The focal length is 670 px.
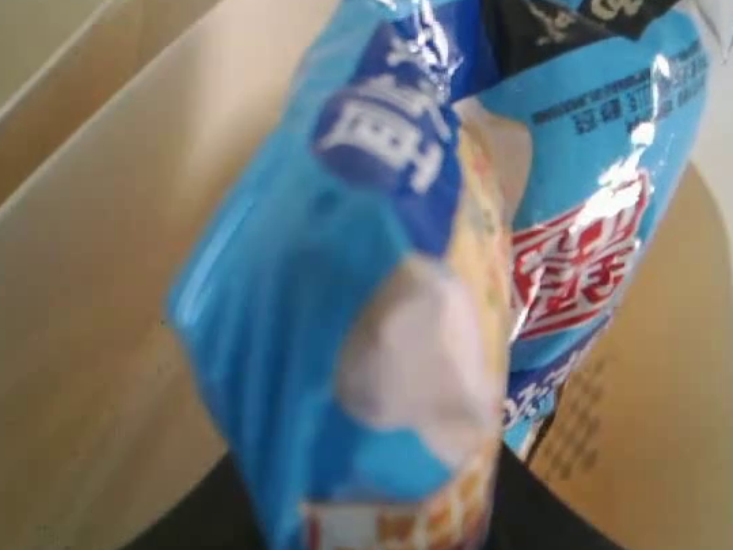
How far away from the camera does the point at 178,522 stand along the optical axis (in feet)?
0.234

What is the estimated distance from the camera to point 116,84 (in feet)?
0.596

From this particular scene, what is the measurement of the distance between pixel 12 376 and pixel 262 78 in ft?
0.427

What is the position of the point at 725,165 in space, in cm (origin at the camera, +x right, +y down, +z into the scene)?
(14.9, -4.6, 27.8)

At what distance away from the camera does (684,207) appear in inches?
9.10

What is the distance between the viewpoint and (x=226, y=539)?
0.072 meters

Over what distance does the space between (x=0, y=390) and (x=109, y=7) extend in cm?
10.8

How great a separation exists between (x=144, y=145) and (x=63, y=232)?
0.122 ft

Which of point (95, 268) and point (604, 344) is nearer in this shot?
point (95, 268)

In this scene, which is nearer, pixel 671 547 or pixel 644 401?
pixel 671 547

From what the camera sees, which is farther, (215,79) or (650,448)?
(215,79)

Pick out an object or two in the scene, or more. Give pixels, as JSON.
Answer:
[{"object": "blue snack bag", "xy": [403, 273]}]

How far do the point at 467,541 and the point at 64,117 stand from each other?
14.3 centimetres

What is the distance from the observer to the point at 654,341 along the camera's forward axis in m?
0.211

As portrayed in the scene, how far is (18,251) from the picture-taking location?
0.150 meters

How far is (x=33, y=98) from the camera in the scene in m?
0.161

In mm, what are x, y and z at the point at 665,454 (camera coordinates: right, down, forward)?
(82, 49, 186)

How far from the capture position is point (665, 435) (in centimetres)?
18.9
